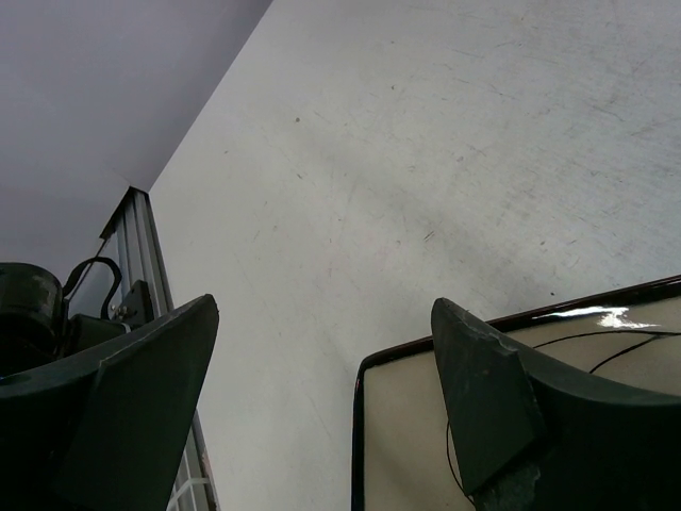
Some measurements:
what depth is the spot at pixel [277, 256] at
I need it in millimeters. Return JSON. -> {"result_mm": 308}
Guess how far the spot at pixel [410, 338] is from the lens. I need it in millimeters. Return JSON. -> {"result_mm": 203}
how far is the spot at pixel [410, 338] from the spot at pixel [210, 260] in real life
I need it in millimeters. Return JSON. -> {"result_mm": 239}
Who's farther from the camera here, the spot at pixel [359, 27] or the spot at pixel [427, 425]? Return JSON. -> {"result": "spot at pixel [359, 27]"}
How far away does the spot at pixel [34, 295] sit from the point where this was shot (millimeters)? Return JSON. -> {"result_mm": 324}
